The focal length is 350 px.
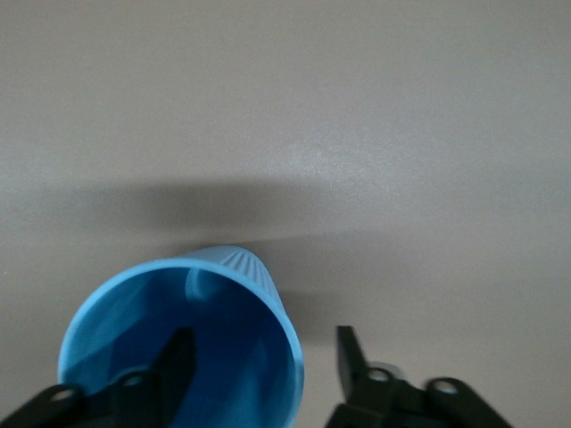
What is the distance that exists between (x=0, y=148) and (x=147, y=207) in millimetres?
95

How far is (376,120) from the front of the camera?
21.5 centimetres

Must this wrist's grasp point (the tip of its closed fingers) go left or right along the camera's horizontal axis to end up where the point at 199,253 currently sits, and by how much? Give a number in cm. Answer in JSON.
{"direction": "left", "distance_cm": 3.4}

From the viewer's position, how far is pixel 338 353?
0.488 ft

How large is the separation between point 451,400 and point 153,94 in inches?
8.35

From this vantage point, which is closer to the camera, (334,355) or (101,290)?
(101,290)

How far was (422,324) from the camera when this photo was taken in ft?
0.748

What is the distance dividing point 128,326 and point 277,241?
9.8 centimetres

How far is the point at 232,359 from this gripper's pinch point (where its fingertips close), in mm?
46

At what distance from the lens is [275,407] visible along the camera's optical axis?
0.140m

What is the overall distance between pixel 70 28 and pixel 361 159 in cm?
19.2

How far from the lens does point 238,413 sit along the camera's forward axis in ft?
0.498

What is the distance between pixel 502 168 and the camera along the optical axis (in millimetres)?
220

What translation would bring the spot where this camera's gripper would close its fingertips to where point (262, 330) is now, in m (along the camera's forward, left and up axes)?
(0.054, 0.005, -0.013)

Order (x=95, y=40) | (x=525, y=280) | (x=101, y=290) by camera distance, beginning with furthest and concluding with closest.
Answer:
(x=525, y=280)
(x=95, y=40)
(x=101, y=290)

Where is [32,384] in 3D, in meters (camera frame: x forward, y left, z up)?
(0.223, 0.166, -0.110)

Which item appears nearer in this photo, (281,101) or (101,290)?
(101,290)

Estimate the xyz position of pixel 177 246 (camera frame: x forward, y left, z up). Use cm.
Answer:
(21.8, 7.0, -2.0)

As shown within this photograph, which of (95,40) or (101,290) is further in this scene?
(95,40)

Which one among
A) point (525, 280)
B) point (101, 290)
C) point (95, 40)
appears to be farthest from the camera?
point (525, 280)

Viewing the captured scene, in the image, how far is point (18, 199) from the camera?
0.213m

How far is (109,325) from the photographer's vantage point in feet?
0.469

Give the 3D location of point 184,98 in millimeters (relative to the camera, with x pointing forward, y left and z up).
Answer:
(210, 63, 71)

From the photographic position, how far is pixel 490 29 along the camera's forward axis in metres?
0.212

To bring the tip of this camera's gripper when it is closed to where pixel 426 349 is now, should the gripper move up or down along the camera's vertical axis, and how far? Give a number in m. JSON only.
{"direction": "down", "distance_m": 0.030}

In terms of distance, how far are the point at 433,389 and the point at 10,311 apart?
0.250m

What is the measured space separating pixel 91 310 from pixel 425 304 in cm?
19.3
